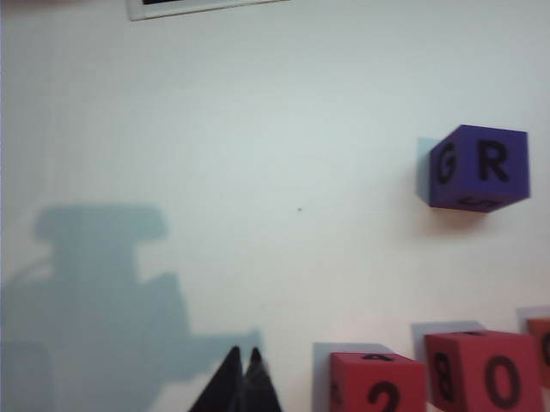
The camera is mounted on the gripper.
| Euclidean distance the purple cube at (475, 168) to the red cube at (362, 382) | 163 millimetres |
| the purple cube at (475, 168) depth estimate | 274 millimetres |
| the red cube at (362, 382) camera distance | 236 millimetres |
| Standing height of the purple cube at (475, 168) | 51 millimetres |
